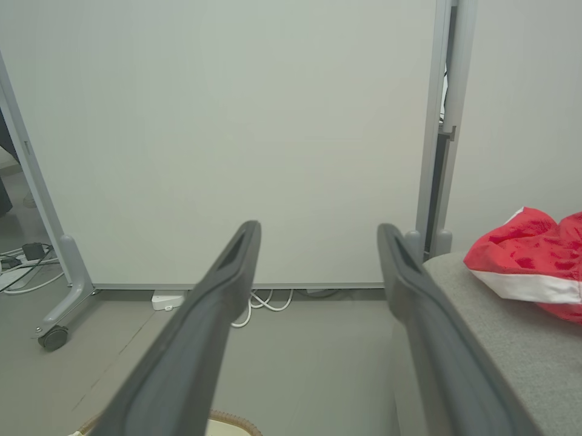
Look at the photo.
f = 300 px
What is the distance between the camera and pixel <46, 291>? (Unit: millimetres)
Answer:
1078 mm.
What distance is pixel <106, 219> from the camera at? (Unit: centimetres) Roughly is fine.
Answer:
84 cm.
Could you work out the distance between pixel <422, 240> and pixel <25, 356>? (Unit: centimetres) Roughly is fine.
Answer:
108 cm.
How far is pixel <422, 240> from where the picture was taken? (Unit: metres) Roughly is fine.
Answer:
0.75 m.
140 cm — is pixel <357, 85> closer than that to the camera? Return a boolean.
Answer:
True
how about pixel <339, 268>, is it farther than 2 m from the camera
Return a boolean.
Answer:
False
